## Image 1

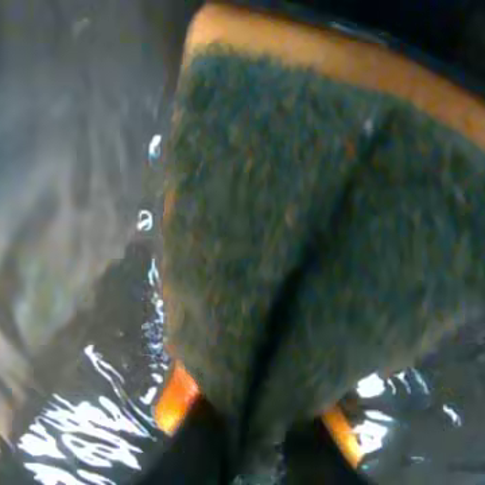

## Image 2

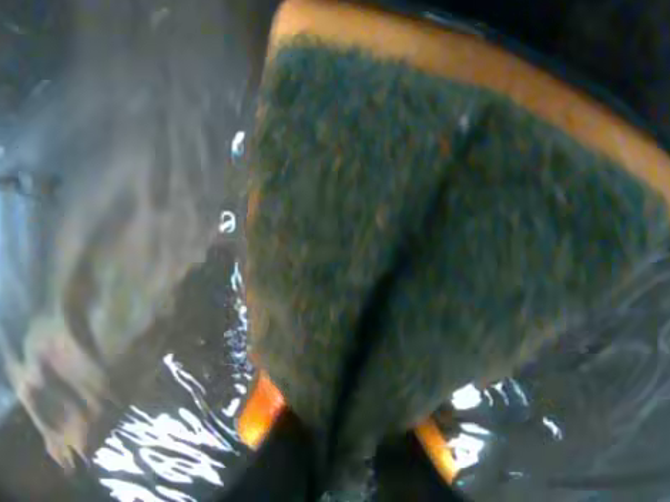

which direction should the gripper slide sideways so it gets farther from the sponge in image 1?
Left.

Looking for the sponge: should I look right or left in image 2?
Right.

